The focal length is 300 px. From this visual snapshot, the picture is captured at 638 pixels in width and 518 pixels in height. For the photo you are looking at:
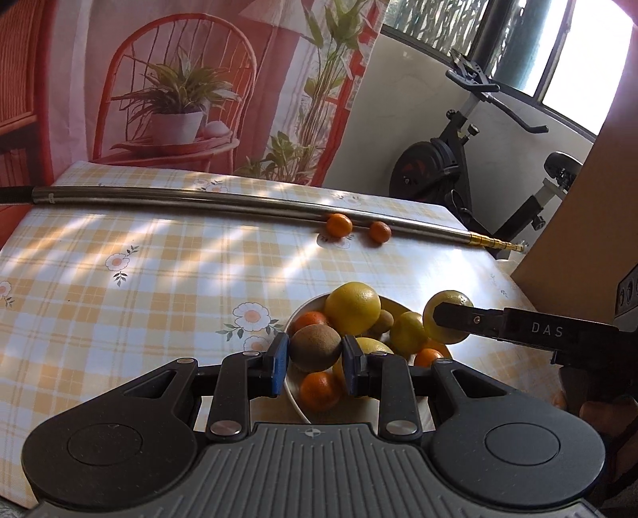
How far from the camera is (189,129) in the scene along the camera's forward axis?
2.073 ft

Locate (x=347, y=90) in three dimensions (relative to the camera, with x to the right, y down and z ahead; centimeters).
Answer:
(12.7, -66.2, 95.5)

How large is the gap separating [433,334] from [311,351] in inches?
7.14

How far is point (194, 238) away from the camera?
0.37 m

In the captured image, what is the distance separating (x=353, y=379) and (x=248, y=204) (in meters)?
0.37

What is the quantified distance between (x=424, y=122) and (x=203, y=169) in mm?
1306

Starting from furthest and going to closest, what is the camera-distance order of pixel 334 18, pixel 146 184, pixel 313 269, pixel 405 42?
pixel 405 42, pixel 334 18, pixel 146 184, pixel 313 269

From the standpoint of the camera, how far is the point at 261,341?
11.22 inches

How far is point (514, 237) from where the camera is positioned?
906 mm

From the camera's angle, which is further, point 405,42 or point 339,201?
point 405,42

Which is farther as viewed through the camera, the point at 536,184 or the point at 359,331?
the point at 536,184

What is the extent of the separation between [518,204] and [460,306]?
1.22 metres

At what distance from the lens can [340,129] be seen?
108.1 centimetres

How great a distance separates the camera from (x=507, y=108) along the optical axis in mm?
1015

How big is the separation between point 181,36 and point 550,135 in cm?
138.6

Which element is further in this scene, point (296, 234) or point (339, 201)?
point (339, 201)

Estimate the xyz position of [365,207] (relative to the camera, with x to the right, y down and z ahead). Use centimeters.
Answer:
(10.4, -12.4, 58.3)

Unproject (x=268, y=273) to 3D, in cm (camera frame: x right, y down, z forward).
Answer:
(-5.5, 0.5, 36.1)

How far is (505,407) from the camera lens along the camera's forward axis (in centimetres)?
6.0

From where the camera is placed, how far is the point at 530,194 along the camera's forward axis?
3.432 feet

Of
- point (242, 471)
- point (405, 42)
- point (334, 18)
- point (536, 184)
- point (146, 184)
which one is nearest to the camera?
point (242, 471)

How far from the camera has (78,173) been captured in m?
0.41

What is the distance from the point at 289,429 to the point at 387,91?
64.82 inches
